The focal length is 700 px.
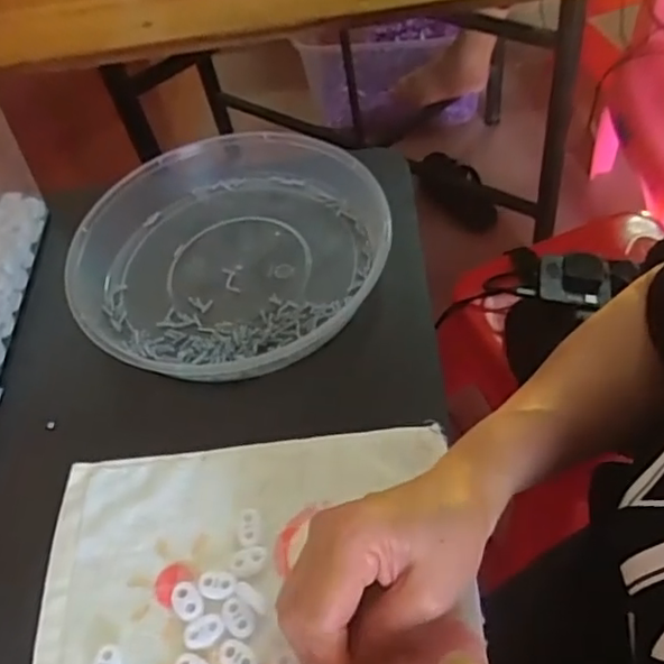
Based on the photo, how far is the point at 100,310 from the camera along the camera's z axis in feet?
1.715

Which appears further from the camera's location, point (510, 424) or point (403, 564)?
point (510, 424)

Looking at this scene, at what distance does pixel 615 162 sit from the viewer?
1.621 meters

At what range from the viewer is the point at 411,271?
0.597 meters

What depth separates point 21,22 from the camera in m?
0.849

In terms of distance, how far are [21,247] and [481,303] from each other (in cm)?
51.0

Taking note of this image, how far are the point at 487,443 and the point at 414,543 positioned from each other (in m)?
0.079

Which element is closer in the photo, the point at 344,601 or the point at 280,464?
the point at 344,601

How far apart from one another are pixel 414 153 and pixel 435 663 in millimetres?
1479

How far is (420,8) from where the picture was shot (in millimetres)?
798

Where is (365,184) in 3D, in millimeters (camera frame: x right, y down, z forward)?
(26, -114, 541)

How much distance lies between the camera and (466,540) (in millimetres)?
335

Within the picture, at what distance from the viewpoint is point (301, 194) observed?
0.590 meters

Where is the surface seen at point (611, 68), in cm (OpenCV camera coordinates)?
(58.2, -54.6, 144.2)

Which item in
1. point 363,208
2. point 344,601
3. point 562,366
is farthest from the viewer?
point 363,208

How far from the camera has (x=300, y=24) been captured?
813mm

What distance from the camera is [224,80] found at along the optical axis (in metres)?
1.736

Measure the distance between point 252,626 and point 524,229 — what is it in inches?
45.23

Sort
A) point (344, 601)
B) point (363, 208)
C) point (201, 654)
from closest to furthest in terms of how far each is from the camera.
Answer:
1. point (344, 601)
2. point (201, 654)
3. point (363, 208)

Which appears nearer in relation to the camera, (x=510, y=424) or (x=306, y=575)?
(x=306, y=575)

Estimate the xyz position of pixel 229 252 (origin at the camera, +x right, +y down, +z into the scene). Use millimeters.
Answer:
(-80, -62, 553)

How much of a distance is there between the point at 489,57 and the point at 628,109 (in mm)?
373

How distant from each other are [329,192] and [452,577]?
0.340 meters
